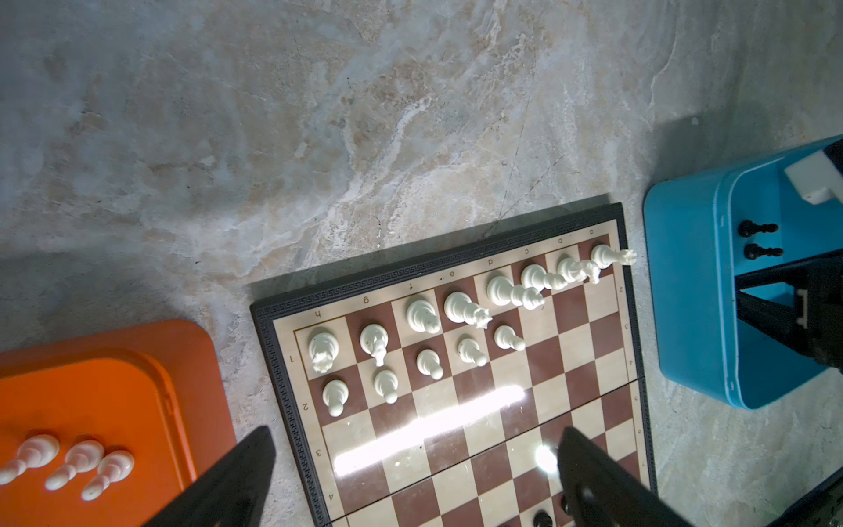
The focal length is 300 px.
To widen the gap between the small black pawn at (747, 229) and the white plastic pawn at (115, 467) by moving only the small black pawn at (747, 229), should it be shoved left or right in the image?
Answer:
right
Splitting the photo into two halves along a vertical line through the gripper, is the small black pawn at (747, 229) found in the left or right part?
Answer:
right
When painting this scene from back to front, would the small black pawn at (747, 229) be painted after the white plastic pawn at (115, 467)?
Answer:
no
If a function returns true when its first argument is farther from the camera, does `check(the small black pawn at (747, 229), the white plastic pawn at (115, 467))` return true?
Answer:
yes
